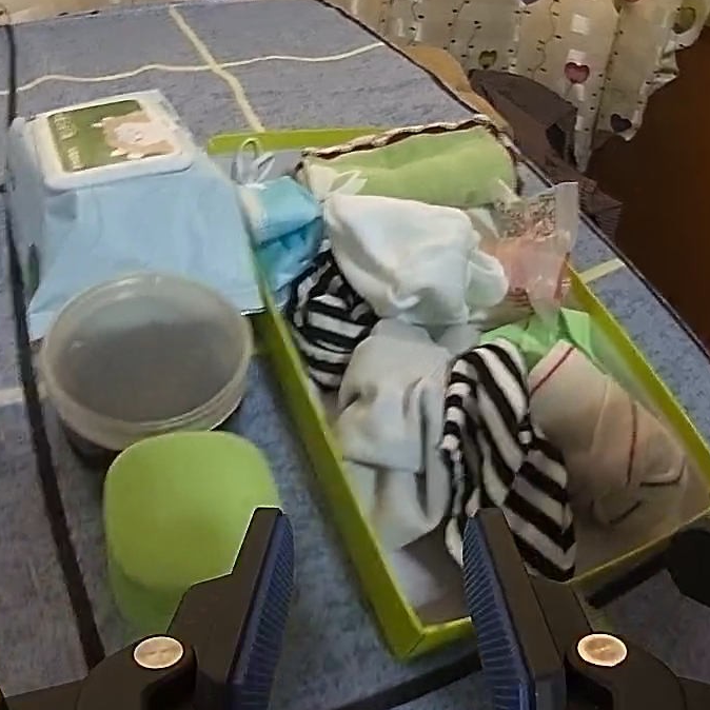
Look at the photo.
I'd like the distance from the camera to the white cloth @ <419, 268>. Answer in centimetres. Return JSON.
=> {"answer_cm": 24.1}
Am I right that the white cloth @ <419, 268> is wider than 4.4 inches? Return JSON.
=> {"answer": false}
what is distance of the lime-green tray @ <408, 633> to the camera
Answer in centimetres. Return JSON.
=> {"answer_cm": 18.7}
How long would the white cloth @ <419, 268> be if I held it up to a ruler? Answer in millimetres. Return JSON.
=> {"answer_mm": 75}
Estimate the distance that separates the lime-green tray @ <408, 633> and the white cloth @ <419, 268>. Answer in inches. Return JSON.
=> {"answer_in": 5.1}
